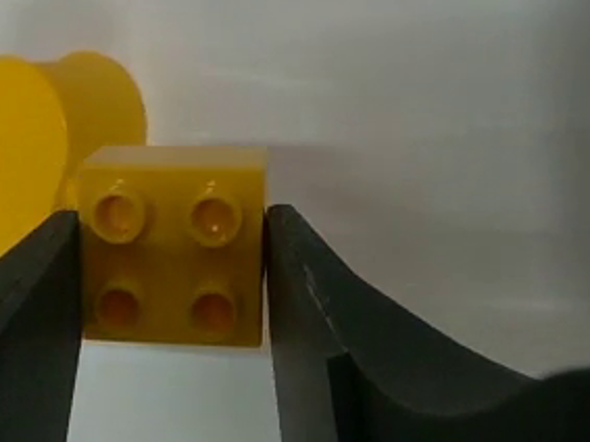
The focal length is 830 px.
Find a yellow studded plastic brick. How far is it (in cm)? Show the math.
Location: (169, 215)
Endpoints: (171, 146), (171, 342)
Size in pixels = 342 - 146 = 196 px
True size ≈ 3.4 cm
Depth = focal length × true size / size in pixels = 830 × 3.4 / 196 = 14.4 cm
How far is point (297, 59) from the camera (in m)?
0.189
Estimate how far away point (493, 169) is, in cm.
16.9
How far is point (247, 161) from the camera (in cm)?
14.3
